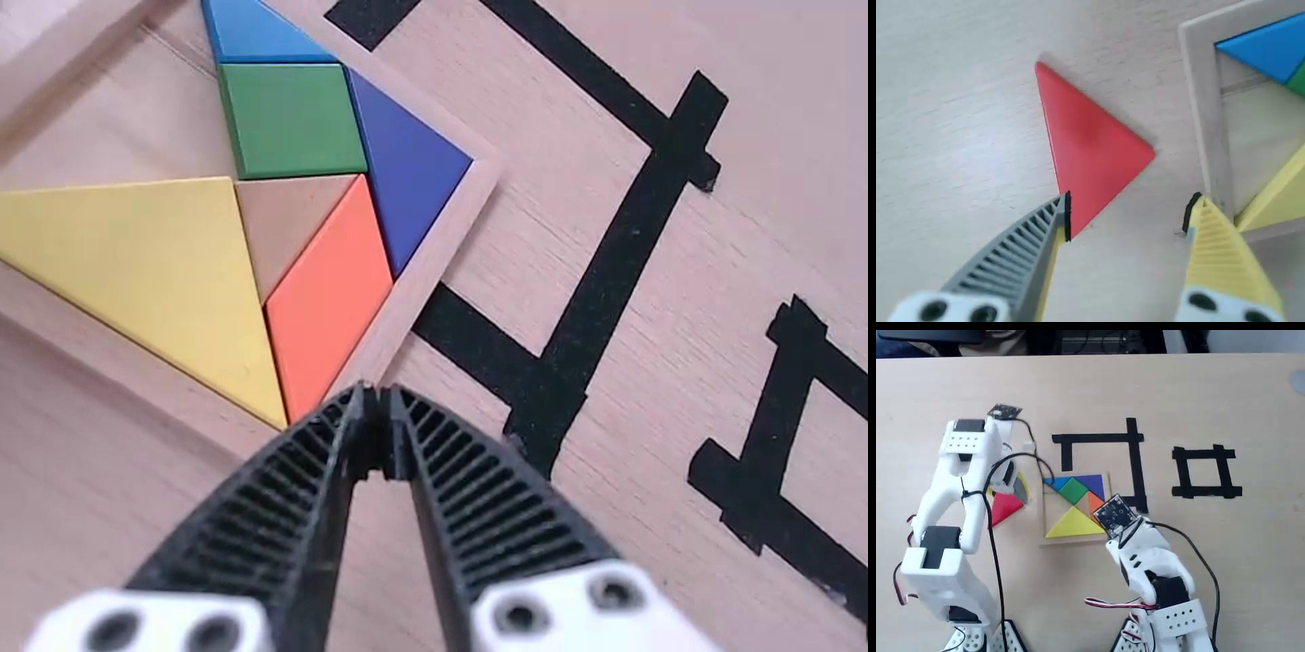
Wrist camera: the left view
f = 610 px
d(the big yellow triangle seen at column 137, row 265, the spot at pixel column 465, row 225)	0.092 m
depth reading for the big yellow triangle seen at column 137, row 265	0.150 m
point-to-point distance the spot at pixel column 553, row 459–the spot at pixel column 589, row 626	0.114 m
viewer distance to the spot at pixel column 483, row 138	0.210 m
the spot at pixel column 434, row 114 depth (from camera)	0.199 m
